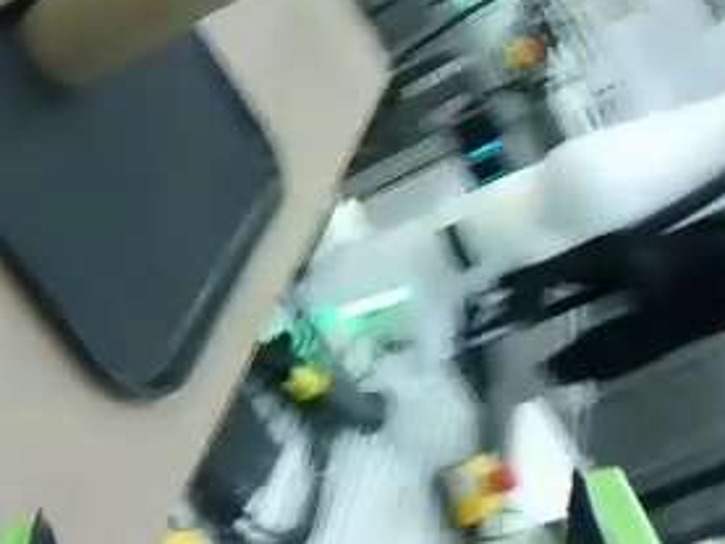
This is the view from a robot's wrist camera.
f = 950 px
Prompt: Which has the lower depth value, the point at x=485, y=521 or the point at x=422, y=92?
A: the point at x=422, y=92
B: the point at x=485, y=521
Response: B: the point at x=485, y=521

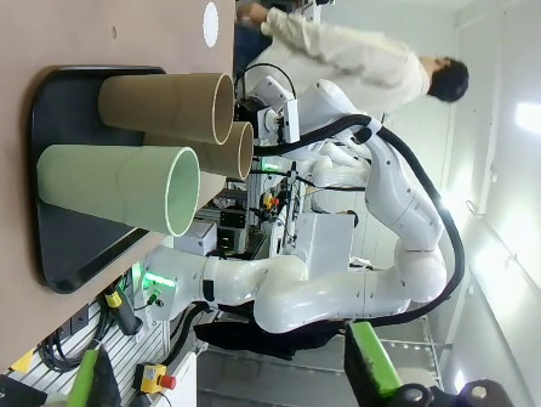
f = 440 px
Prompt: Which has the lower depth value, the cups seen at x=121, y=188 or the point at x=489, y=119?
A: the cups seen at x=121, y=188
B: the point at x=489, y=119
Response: A: the cups seen at x=121, y=188

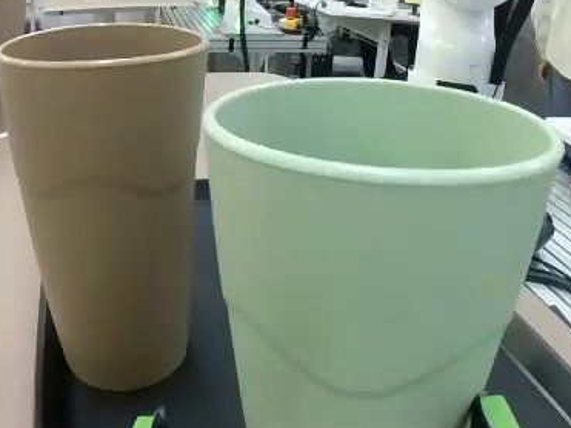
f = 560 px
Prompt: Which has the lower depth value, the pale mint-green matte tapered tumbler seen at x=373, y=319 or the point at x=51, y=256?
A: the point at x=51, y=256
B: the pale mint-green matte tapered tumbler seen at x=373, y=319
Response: B: the pale mint-green matte tapered tumbler seen at x=373, y=319

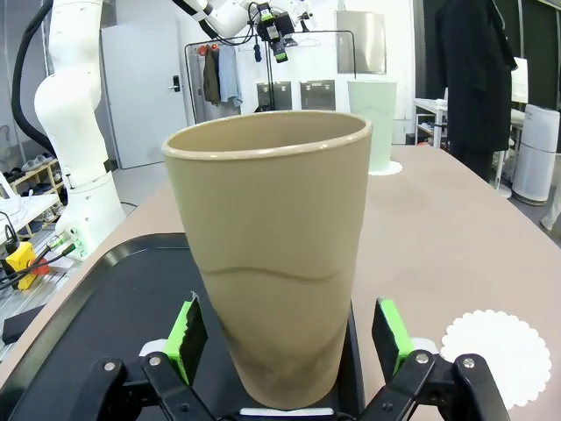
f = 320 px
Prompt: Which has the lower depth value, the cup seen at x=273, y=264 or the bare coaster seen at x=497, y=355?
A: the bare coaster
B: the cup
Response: B: the cup

